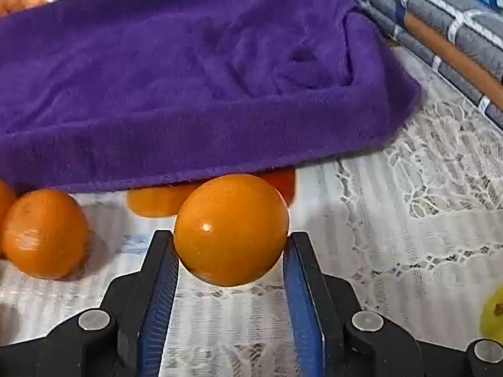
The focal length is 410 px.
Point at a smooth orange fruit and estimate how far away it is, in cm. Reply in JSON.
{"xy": [231, 228], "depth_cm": 10.2}
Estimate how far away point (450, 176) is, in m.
0.171
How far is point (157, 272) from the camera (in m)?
0.093
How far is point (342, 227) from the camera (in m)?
0.165
